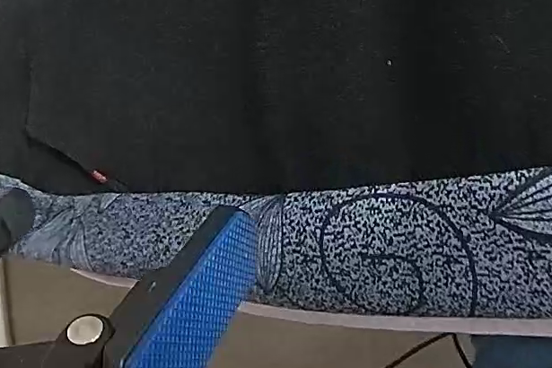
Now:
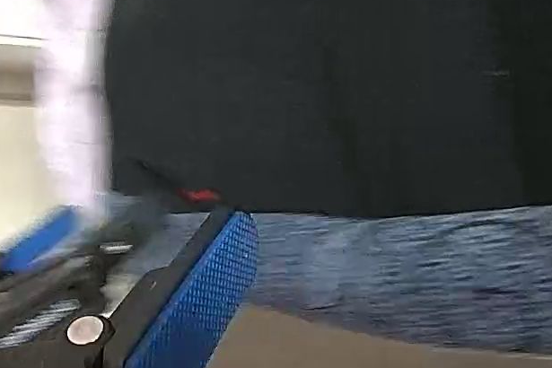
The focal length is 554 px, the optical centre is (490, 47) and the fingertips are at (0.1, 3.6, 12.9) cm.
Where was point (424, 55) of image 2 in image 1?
[327, 45]
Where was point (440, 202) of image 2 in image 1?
[338, 177]
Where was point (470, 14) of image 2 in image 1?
[370, 11]
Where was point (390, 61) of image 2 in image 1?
[294, 49]
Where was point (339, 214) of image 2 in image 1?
[239, 191]
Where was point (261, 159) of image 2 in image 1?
[165, 138]
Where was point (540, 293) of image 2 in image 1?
[428, 257]
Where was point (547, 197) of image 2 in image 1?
[433, 173]
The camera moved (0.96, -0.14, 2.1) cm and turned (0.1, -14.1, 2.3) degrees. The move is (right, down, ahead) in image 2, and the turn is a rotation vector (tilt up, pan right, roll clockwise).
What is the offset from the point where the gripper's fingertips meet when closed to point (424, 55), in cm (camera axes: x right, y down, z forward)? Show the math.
Match in image 1: (327, 45)
Lens distortion: too large to triangulate
Depth by eye: about 15.7 cm
Right of the camera = (x - centre x) * depth / focal length = (424 - 490) * 15.7 / 554 = -1.9 cm
Down from the camera = (y - centre y) * depth / focal length = (55 - 47) * 15.7 / 554 = 0.2 cm
From the fingertips = (right, down, depth) - fingertips = (-1.9, 0.2, 15.7) - (0.1, 3.6, 12.9) = (-2.0, -3.4, 2.8) cm
Between the fingers? no
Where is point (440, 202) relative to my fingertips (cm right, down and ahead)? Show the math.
Match in image 1: (338, 177)
Lens distortion: too large to triangulate
Depth by eye: about 15.5 cm
Right of the camera: about -1.5 cm
Down from the camera: about 4.5 cm
From the fingertips = (right, down, depth) - fingertips = (-1.5, 4.5, 15.5) - (0.1, 3.6, 12.9) = (-1.6, 0.9, 2.6) cm
Between the fingers? no
